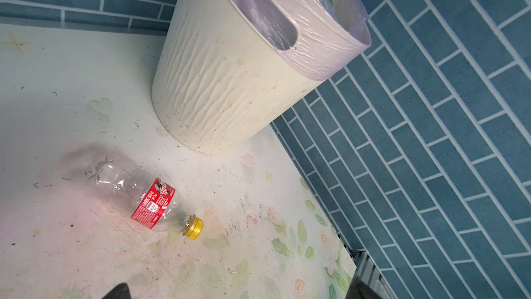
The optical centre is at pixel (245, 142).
From the gripper camera's point of view, where exactly is the red label? Please answer with x, y, z in centimeters using the axes x right, y down, z forward.
(-10.8, 4.7, 29.0)
Estimate the camera-relative 3D coordinates of the bottle. Units: centimeters. Axes: x right, y down, z forward.
(-17.2, 3.1, 33.5)
